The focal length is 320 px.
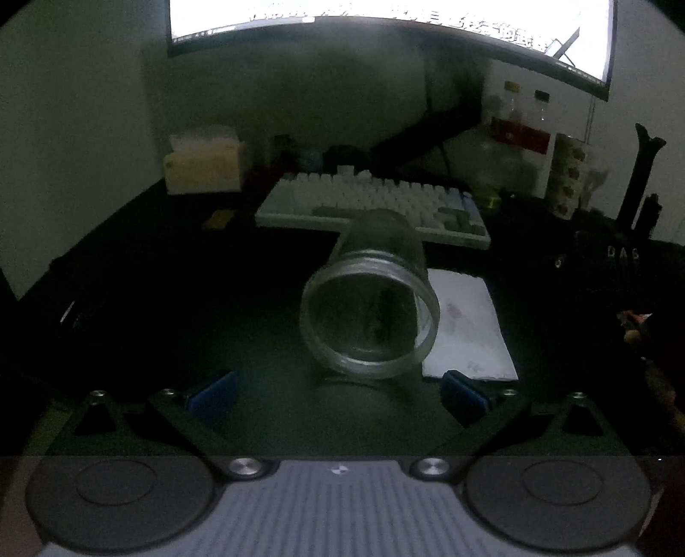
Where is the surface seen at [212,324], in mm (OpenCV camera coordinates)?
(-113, 26, 266)

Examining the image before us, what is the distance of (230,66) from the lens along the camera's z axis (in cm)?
50.3

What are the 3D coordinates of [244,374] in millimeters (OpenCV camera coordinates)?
(-72, 60, 227)

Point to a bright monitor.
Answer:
[386, 8]

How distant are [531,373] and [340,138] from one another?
1.787ft

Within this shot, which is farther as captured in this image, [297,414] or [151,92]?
[151,92]

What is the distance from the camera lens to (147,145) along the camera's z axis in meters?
0.610

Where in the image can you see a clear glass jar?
[370, 309]

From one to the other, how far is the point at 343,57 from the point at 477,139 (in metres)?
0.309

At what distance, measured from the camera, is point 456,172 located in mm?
599

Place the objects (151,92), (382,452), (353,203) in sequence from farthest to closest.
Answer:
1. (151,92)
2. (353,203)
3. (382,452)

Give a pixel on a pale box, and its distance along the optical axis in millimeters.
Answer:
(201,165), 466 millimeters

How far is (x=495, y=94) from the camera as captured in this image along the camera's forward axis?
1.589 feet

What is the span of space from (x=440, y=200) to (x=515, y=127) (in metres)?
0.261

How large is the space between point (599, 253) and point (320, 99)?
591mm

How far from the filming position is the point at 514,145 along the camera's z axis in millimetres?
498

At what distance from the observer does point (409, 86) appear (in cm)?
50.6

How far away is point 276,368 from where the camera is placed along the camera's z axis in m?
0.234

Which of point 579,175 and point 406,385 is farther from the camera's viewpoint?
point 579,175

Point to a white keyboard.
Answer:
(372, 205)

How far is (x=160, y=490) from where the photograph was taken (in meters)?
0.045
